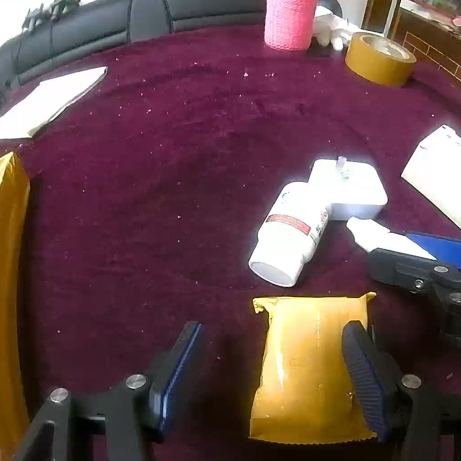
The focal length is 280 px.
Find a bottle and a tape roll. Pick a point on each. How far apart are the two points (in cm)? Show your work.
Bottle: pixel (293, 227), depth: about 14.7 cm
Tape roll: pixel (376, 58), depth: about 30.0 cm
Offset across the image: about 30.3 cm
Depth offset = 30.0 - 14.7 = 15.3 cm
Distance = sqrt(offset across the image^2 + depth offset^2) = sqrt(30.3^2 + 15.3^2) = 33.9 cm
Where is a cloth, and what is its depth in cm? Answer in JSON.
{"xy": [158, 178], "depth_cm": 19.8}
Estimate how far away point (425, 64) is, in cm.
42.1
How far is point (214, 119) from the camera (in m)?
0.241
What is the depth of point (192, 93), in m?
0.267
